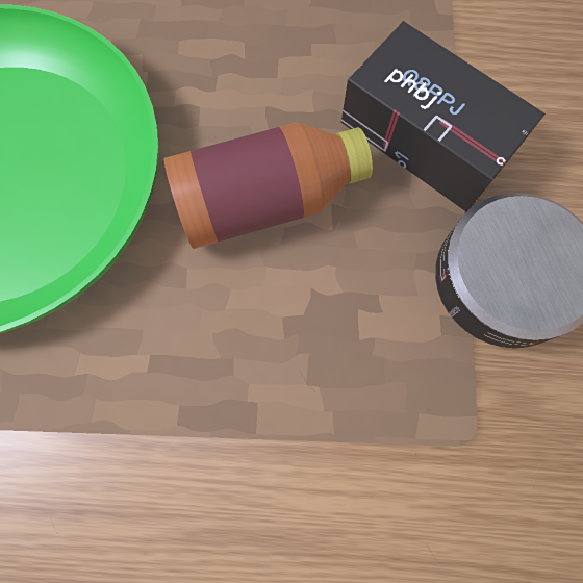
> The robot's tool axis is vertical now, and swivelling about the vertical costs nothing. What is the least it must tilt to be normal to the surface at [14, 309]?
32 deg
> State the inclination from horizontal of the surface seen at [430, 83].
0 deg
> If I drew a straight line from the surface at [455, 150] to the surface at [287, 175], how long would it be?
95 millimetres
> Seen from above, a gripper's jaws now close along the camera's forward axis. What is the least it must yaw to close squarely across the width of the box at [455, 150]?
40 deg
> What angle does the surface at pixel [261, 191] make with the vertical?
52 deg
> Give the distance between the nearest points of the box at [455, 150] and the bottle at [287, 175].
15 millimetres
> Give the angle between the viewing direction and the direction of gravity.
16 deg
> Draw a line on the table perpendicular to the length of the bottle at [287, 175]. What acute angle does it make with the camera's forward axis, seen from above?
17 deg
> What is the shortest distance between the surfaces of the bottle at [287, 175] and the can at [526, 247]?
57 millimetres
